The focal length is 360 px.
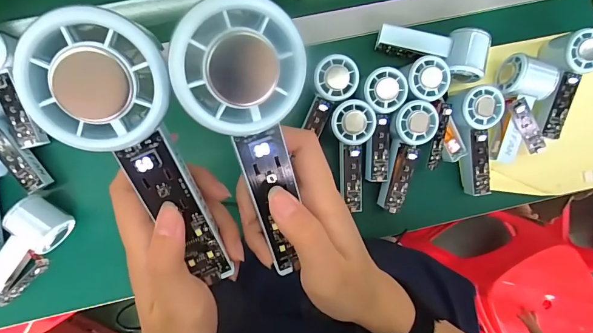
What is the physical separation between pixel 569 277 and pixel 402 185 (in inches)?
26.17

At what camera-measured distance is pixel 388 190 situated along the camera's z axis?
50.6 cm

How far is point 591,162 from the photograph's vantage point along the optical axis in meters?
0.57

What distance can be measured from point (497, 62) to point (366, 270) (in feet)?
1.56

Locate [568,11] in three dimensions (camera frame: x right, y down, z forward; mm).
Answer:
(408, -232, 560)

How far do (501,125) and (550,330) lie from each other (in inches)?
26.95

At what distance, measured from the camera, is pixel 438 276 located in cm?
45.5

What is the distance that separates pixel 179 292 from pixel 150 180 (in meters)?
0.06

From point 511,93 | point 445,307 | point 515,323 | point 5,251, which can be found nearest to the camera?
point 445,307

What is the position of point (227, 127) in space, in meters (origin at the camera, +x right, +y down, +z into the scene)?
(-0.031, -0.017, 0.161)

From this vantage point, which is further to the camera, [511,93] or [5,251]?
[511,93]

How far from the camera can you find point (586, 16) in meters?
0.56

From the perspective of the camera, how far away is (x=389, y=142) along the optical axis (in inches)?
20.18

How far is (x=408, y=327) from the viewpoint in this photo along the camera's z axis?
24.0 cm

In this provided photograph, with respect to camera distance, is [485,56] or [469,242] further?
[469,242]

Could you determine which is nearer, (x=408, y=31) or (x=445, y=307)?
(x=445, y=307)

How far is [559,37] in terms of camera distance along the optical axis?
53.9cm

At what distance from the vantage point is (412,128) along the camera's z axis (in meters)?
0.48

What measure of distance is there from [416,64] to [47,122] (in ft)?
1.44

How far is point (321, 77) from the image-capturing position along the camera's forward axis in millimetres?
470

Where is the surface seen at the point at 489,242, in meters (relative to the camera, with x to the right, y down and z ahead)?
(0.667, 0.265, 1.265)

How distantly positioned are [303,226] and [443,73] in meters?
0.39

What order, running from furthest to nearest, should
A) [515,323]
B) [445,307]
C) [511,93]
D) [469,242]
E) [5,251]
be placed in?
[469,242] > [515,323] > [511,93] > [5,251] > [445,307]
